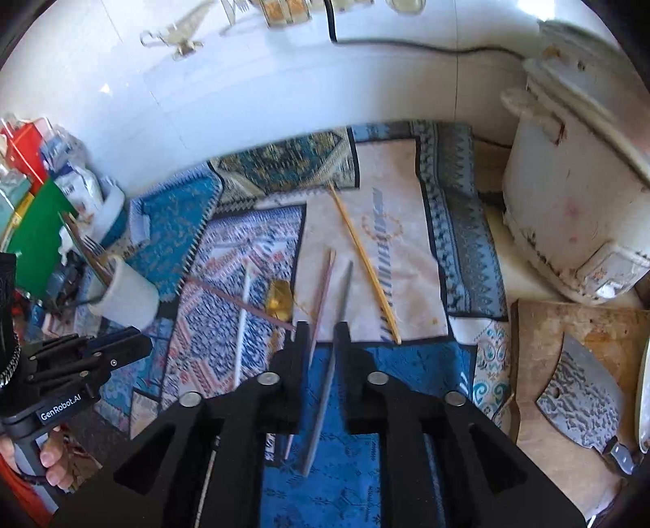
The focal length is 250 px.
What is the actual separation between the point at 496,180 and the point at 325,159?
257mm

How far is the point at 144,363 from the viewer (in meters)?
0.28

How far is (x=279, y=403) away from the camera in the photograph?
7.4 cm

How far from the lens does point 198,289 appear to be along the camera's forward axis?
318mm

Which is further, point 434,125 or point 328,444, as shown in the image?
point 434,125

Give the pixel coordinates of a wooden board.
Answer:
[540,325]

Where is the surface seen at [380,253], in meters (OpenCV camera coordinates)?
(0.072, -0.017, 0.281)

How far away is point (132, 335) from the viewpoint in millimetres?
146

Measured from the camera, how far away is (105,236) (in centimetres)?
38.8

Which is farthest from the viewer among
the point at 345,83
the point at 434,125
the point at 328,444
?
the point at 434,125

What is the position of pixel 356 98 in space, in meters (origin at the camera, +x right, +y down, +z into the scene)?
(0.051, -0.227, 0.275)

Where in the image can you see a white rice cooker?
(577, 194)

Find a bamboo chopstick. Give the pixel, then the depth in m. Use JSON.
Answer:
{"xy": [365, 260], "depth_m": 0.278}

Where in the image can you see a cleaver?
(580, 398)

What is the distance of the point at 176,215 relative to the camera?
42.5cm

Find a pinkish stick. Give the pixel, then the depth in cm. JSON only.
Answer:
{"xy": [323, 293], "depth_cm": 27.4}

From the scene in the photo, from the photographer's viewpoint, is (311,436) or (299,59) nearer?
(311,436)

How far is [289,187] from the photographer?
0.38m

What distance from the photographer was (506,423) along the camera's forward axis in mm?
152

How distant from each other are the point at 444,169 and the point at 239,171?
1.061 feet

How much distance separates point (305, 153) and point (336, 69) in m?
0.14

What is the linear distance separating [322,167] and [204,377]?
33.9 centimetres
